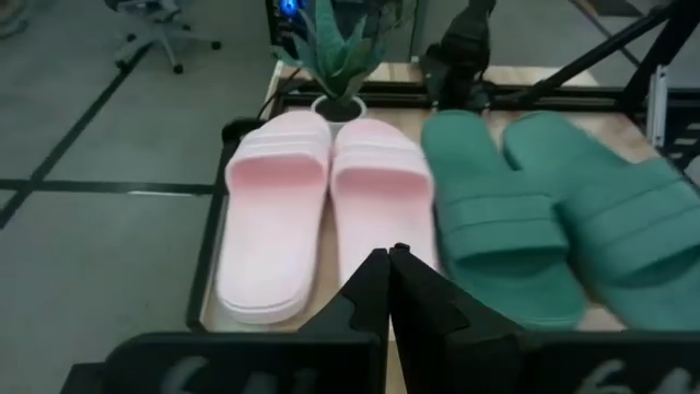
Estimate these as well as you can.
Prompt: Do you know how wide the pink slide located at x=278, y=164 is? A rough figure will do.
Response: about 8 centimeters

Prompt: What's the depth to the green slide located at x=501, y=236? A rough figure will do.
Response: about 29 centimeters

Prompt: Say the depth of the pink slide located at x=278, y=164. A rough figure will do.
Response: about 32 centimeters

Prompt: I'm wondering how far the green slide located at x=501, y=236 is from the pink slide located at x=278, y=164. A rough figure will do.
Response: about 20 centimeters

